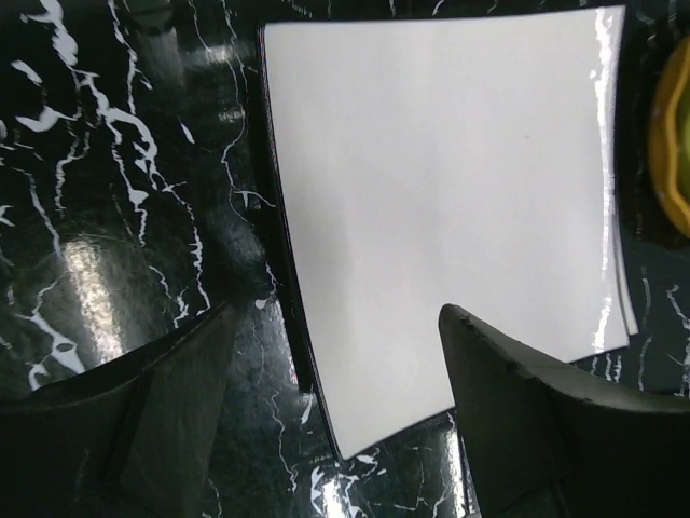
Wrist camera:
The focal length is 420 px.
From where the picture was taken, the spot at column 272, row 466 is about 25.0 cm away.
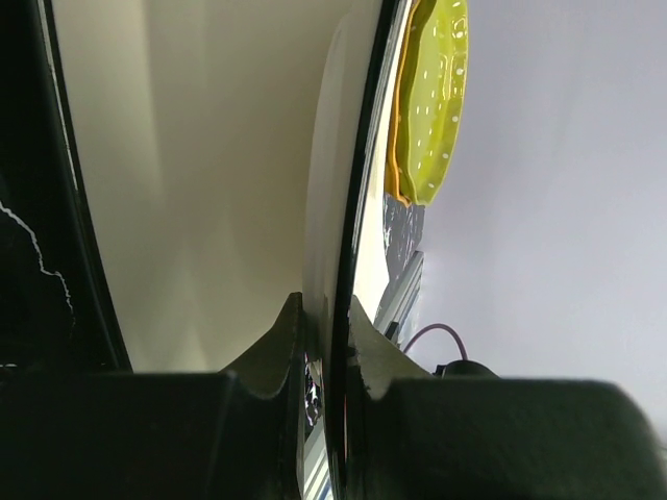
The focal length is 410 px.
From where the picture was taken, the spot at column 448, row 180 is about 66.6 cm away.
